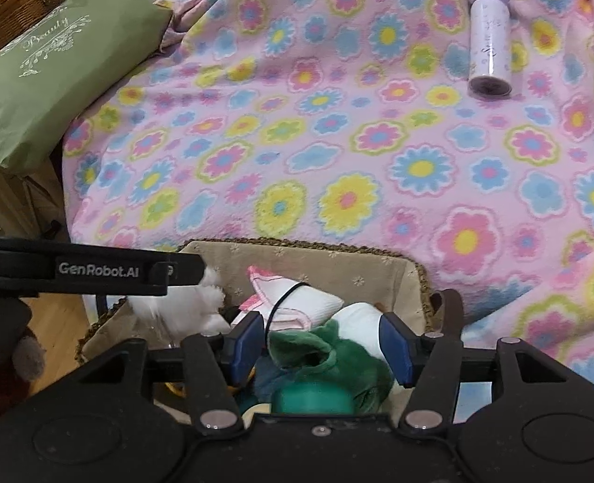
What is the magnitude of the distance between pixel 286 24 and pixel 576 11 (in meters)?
0.464

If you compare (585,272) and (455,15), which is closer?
(585,272)

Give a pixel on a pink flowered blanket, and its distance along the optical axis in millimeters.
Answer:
[385,135], 385 millimeters

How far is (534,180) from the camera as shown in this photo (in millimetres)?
277

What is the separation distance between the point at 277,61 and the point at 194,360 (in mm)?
562

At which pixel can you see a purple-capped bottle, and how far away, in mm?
(489,49), 370 mm

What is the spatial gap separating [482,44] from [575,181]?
244 mm

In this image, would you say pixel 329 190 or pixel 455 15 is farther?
pixel 455 15

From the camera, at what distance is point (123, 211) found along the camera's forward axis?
0.419m

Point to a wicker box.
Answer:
(14, 11)

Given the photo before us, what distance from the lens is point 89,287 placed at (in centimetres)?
11.1

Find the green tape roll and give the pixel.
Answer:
(315, 401)

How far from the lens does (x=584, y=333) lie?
0.203 m

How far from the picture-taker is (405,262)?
27.1 centimetres

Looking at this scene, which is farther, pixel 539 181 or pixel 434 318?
pixel 539 181

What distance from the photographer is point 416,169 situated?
0.329 meters

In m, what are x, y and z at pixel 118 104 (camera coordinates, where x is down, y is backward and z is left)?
(-0.243, -0.541, 0.328)

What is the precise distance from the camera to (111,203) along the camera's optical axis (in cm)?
44.3

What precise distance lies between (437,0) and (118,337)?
22.86 inches

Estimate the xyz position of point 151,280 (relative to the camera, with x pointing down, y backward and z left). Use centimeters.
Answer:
(1.6, -13.5, 6.0)

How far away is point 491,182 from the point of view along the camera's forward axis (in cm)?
29.2

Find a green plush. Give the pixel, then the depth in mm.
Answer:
(333, 358), 200 mm

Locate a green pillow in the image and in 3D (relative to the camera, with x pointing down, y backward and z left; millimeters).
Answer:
(47, 70), at (-287, -436, 436)
